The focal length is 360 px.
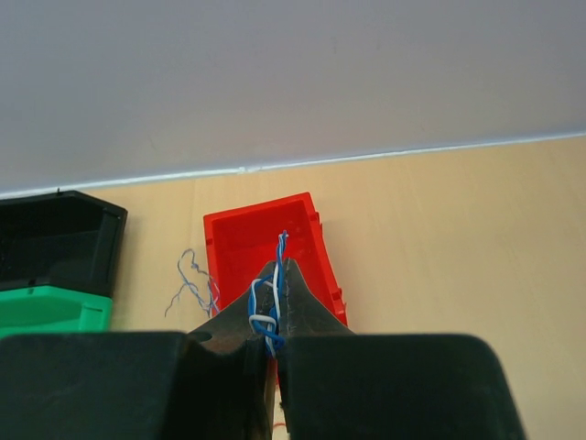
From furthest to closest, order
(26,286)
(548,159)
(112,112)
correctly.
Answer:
(548,159) > (112,112) > (26,286)

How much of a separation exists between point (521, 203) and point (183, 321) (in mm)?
440

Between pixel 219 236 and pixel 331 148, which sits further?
pixel 331 148

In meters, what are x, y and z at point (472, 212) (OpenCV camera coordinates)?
(0.225, -0.013, 0.456)

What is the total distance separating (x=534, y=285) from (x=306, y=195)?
0.903ft

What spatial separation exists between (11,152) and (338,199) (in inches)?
17.01

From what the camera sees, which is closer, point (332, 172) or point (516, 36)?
point (516, 36)

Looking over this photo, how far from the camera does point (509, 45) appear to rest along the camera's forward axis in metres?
0.38

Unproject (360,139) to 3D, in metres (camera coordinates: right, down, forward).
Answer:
(0.090, -0.113, 0.495)

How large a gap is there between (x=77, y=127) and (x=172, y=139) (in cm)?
11.2

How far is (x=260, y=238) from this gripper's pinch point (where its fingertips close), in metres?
0.29

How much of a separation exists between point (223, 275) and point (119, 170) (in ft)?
0.84

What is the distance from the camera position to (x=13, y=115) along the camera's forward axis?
16.31 inches

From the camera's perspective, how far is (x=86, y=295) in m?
0.39

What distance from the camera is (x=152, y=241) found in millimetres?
472

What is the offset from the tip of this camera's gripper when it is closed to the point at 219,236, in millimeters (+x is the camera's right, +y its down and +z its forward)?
(-78, -4, 251)

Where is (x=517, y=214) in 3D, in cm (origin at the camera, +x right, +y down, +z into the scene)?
(28.0, -1.0, 44.9)

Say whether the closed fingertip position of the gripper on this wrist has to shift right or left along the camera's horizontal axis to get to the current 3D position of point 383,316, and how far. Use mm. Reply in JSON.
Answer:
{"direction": "right", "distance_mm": 103}

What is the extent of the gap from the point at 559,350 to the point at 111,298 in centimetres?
48.4

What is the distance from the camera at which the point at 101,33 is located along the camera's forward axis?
0.34 metres

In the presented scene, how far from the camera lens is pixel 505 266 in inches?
16.38

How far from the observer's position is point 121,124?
43.9 cm

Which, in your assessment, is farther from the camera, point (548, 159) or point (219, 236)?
point (548, 159)

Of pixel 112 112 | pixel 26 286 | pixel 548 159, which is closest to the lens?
pixel 26 286

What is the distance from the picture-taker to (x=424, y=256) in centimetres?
43.1

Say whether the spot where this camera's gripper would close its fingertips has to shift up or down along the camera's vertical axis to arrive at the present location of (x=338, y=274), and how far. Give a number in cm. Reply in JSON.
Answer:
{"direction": "down", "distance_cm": 4.2}

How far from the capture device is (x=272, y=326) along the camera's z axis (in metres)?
0.08
